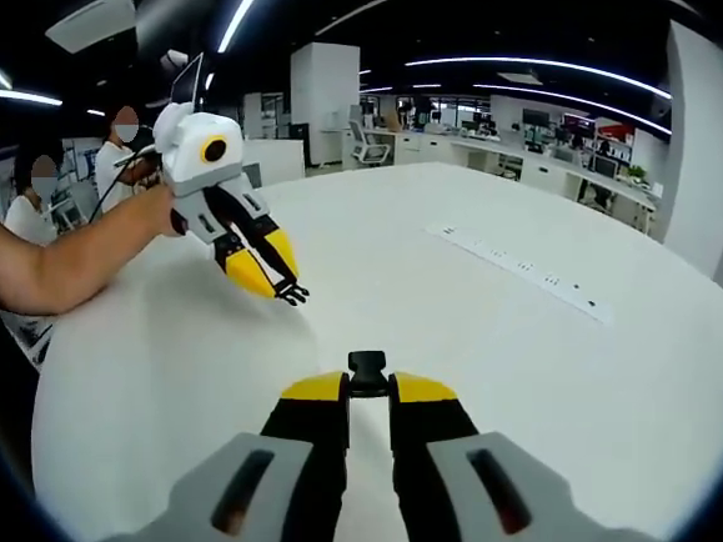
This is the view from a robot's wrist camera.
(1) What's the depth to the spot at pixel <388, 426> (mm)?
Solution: 139 millimetres
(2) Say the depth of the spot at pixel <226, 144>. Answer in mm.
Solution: 195 millimetres
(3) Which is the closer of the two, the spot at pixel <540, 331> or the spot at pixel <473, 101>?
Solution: The spot at pixel <540, 331>
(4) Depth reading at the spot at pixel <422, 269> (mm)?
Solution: 287 millimetres
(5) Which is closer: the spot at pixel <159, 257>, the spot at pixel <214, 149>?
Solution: The spot at pixel <214, 149>
